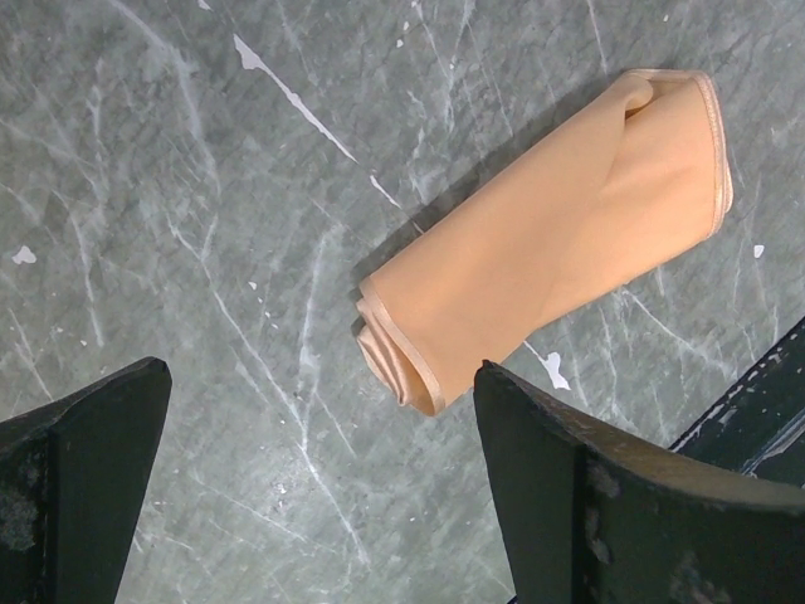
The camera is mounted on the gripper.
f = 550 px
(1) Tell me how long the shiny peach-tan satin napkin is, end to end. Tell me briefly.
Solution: At full length, the shiny peach-tan satin napkin measures close to 26.5 cm.
